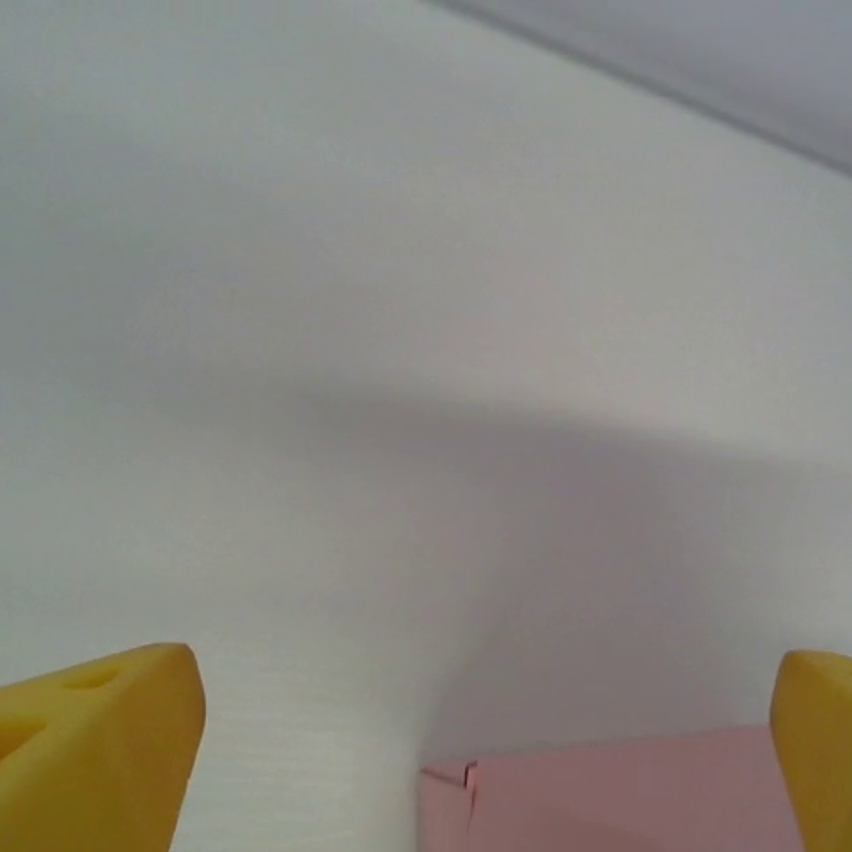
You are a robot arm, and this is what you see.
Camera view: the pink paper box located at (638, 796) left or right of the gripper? right
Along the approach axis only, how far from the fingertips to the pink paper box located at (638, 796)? around 11.4 centimetres
